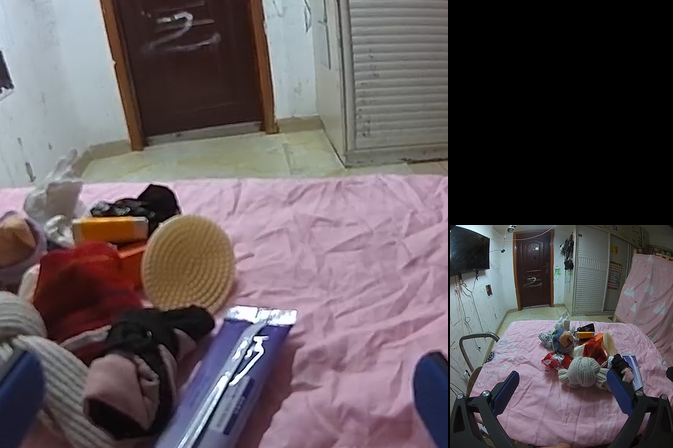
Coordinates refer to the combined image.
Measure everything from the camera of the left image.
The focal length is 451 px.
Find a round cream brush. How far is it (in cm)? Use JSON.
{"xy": [189, 265], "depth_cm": 29.3}
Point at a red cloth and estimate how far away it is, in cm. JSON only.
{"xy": [85, 286], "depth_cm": 26.2}
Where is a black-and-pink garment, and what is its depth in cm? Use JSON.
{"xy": [139, 367], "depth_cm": 19.8}
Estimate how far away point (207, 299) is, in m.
0.289
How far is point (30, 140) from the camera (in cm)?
196.7
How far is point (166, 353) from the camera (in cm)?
21.4
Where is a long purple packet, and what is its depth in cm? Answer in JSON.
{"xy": [223, 396], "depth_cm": 20.1}
